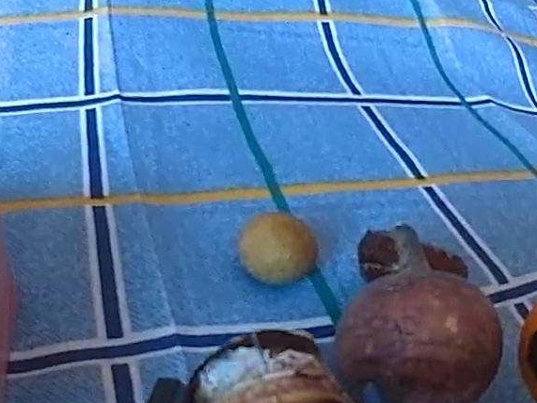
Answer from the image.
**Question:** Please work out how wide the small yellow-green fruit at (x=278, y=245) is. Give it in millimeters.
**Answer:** 28mm

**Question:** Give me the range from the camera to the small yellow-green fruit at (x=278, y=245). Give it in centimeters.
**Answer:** 20cm

